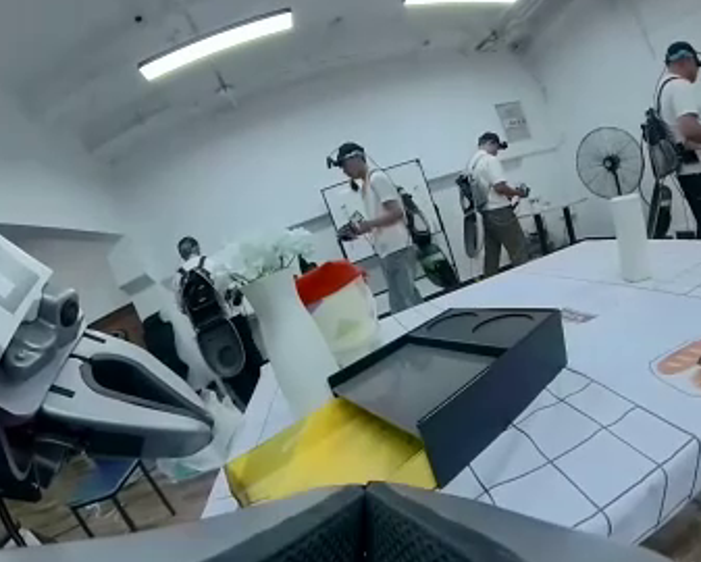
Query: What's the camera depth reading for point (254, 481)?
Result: 12.9 in
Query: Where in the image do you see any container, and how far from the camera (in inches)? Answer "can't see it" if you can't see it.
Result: (458, 369), 13.2 in
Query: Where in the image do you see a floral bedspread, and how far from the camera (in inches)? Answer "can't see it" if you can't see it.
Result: can't see it
